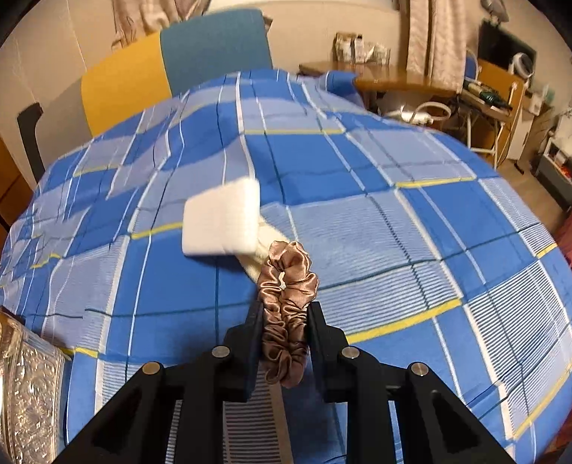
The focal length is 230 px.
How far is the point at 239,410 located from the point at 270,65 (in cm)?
92.2

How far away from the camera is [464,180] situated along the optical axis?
26.3 centimetres

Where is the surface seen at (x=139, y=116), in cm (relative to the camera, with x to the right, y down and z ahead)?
(-48.6, -39.9, 59.0)

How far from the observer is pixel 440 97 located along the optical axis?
0.648 metres

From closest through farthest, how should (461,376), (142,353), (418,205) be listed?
(461,376) → (142,353) → (418,205)

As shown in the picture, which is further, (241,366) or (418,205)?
(418,205)

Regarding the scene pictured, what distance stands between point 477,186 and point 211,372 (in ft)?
1.255

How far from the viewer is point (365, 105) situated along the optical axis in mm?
625

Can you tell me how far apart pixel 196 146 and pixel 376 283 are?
374 millimetres

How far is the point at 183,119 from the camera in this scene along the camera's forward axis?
16.51 inches

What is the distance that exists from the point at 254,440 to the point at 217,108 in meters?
0.488

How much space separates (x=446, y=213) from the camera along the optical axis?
0.734 feet

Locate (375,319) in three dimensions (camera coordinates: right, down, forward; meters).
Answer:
(0.070, 0.067, 0.161)

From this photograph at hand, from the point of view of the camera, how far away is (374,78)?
606 millimetres

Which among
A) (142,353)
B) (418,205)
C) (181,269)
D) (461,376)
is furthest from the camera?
(418,205)

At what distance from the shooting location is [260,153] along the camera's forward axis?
30.9 centimetres

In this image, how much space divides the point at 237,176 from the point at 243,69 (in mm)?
628

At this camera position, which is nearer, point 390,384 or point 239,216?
point 390,384

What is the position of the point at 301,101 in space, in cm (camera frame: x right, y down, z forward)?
(3.6, -30.9, 47.9)

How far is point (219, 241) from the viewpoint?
0.177 m

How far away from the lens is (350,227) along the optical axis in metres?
0.223

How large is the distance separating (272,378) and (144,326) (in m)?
0.152

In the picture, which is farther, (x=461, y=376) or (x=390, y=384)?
(x=461, y=376)
